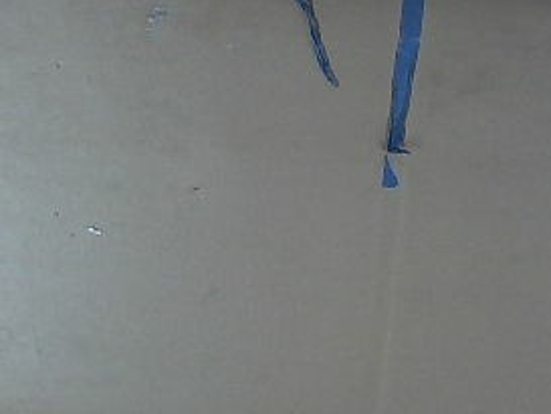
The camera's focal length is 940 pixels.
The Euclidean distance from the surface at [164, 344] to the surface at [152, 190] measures 0.077 m.
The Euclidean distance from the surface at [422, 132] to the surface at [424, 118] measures 0.007 m.
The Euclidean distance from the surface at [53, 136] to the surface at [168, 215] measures 0.066 m.
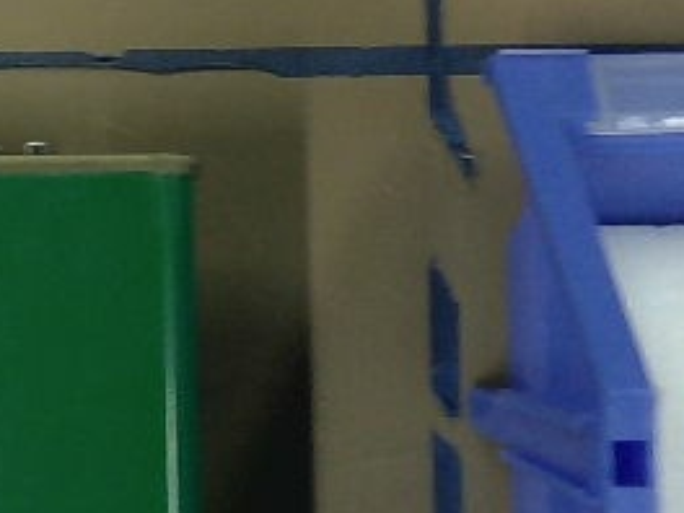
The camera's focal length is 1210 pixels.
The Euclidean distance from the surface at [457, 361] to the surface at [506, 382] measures 0.018 m.
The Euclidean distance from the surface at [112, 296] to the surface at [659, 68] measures 0.173 m.
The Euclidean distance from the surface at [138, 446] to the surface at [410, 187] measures 0.137 m.
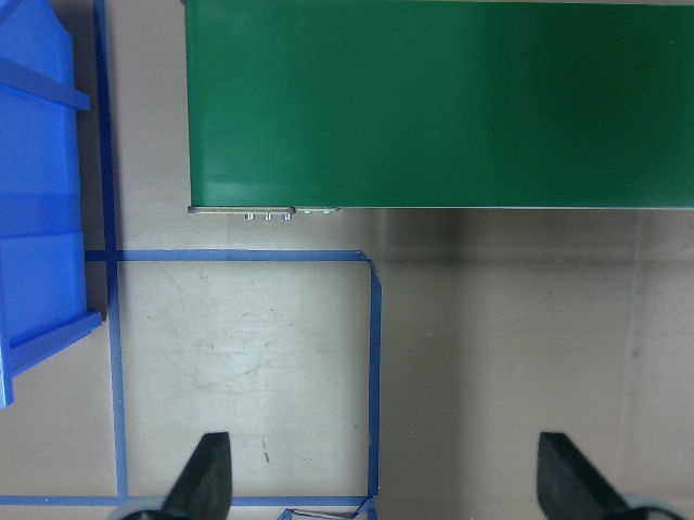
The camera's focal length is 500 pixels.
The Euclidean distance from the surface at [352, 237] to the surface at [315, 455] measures 0.212 m.
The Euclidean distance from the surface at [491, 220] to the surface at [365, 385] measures 0.193 m.
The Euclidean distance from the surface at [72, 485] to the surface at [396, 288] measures 0.364 m.
